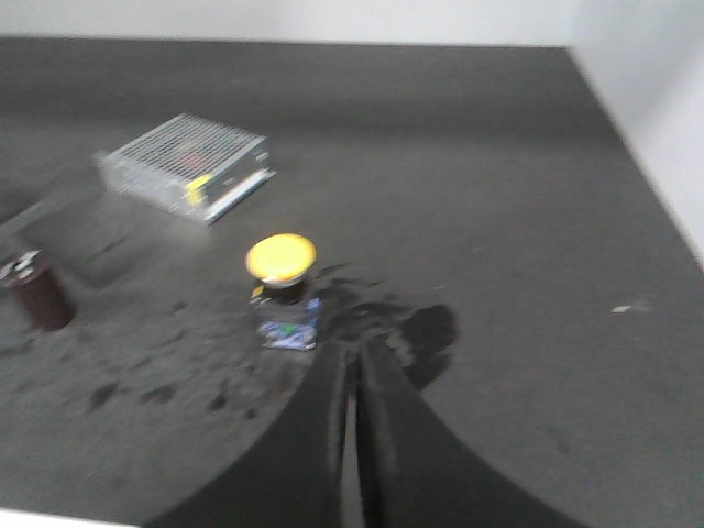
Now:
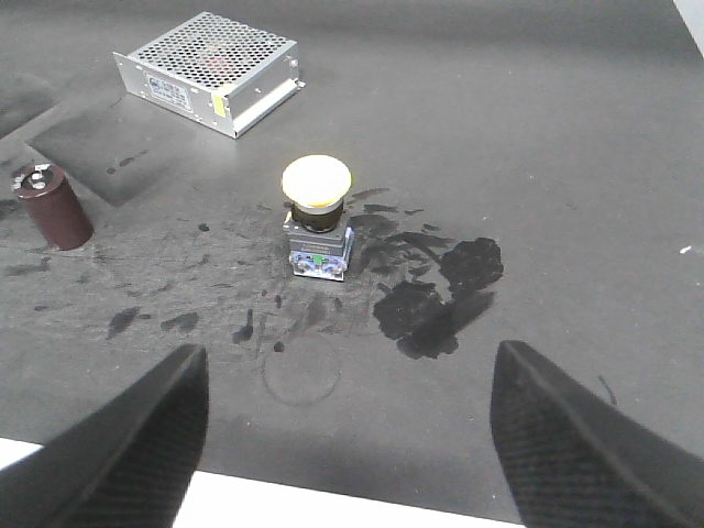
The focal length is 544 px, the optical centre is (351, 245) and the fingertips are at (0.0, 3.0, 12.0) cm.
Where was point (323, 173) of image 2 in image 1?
[287, 249]
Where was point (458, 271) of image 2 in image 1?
[416, 336]
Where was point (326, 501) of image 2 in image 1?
out of view
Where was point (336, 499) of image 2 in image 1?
out of view
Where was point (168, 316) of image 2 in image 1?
[146, 389]
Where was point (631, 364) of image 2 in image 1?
[580, 415]
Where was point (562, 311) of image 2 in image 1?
[514, 369]
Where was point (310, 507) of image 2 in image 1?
out of view
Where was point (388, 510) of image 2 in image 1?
out of view
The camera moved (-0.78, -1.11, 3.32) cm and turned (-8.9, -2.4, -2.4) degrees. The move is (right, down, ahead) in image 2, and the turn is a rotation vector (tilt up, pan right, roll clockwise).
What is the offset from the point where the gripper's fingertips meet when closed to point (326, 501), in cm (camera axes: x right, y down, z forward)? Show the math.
In image 1: out of view, so can't triangulate
Depth by eye ≈ 24.2 cm
Right of the camera = (x - centre x) * depth / focal length = (326 - 351) * 24.2 / 544 = -1.1 cm
Down from the camera = (y - centre y) * depth / focal length = (501 - 245) * 24.2 / 544 = 11.4 cm
Offset = (right, down, depth) - fingertips = (-1.1, 11.4, 24.2) - (0.0, 3.0, 12.0) = (-1.1, 8.4, 12.2) cm
Between the fingers? no
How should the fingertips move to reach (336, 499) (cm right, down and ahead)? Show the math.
In image 1: out of view, so can't triangulate
Depth by eye ≈ 24.2 cm
Right of the camera = (x - centre x) * depth / focal length = (336 - 351) * 24.2 / 544 = -0.7 cm
Down from the camera = (y - centre y) * depth / focal length = (499 - 245) * 24.2 / 544 = 11.3 cm
Offset = (right, down, depth) - fingertips = (-0.7, 11.3, 24.2) - (0.0, 3.0, 12.0) = (-0.7, 8.3, 12.2) cm
Between the fingers? no
